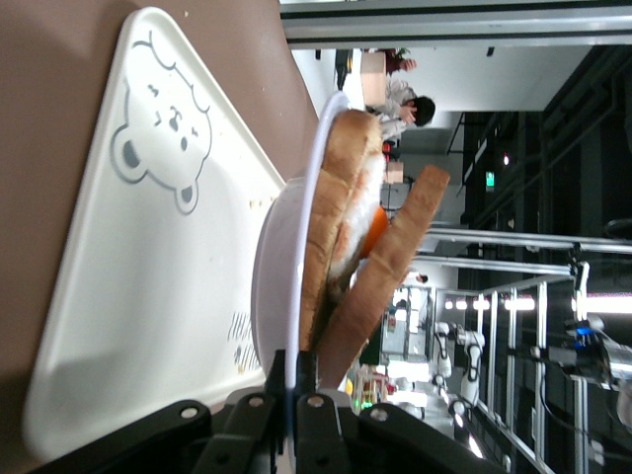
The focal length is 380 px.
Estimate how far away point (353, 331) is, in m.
0.167
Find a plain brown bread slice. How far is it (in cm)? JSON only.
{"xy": [356, 316], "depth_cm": 16.7}
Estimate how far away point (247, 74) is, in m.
0.407
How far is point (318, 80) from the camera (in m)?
0.788
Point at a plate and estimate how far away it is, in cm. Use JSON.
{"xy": [277, 276], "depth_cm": 15.2}
